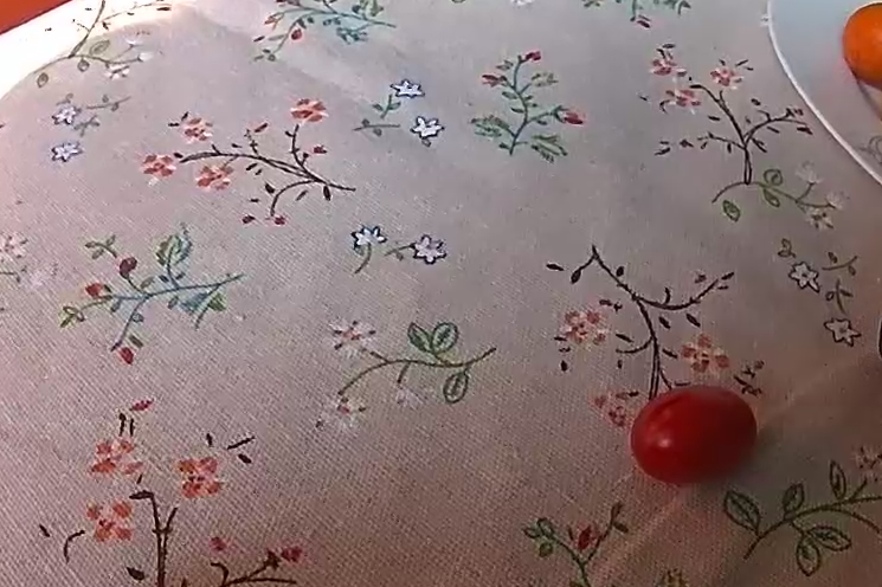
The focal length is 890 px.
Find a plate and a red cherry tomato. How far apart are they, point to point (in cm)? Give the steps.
Plate: pixel (812, 39), depth: about 24.6 cm
Red cherry tomato: pixel (690, 433), depth: about 16.3 cm
Gap across the image: about 14.6 cm
Depth gap = 24.6 - 16.3 = 8.3 cm
Total distance = sqrt(gap across the image^2 + depth gap^2) = sqrt(14.6^2 + 8.3^2) = 16.8 cm
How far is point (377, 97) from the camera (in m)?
0.247
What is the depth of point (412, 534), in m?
0.168
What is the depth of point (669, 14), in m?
0.277
